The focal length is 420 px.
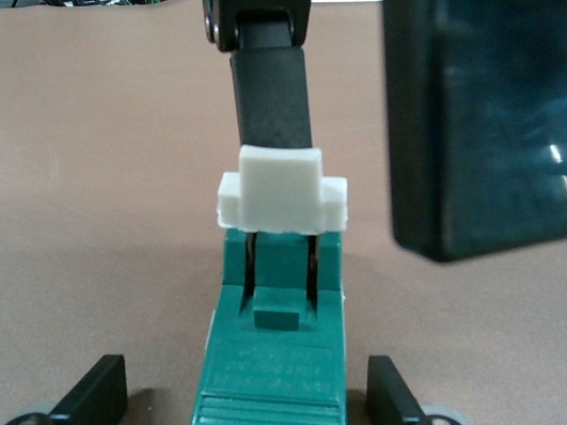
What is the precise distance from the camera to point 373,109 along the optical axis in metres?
0.34

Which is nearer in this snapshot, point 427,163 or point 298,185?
point 427,163

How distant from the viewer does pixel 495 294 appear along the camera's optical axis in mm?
187

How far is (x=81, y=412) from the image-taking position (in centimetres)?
11.4

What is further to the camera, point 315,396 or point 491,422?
point 491,422

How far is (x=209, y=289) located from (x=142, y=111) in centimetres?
20.8

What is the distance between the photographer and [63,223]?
22.7cm

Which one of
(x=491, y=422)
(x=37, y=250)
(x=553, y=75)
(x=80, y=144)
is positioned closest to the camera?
(x=553, y=75)

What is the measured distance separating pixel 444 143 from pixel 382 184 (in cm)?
17.7

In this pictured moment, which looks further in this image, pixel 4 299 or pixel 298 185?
pixel 4 299

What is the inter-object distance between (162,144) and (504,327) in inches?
9.34

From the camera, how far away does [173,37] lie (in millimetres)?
498

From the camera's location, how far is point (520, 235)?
3.37 inches

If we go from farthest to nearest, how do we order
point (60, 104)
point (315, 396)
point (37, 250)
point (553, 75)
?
point (60, 104), point (37, 250), point (315, 396), point (553, 75)

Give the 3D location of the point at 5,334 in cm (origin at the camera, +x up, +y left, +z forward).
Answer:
(-5.2, 11.8, 16.9)

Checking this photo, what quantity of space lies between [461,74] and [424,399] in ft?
0.39

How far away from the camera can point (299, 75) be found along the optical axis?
0.14 metres

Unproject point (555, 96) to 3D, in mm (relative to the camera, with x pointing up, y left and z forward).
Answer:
(22, -51, 79)

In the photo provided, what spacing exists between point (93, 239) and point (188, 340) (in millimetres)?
87

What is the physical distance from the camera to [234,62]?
0.14m

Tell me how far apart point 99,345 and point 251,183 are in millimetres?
97

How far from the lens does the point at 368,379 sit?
14.6cm

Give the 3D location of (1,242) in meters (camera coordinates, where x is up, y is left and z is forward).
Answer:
(-0.016, 0.150, 0.215)
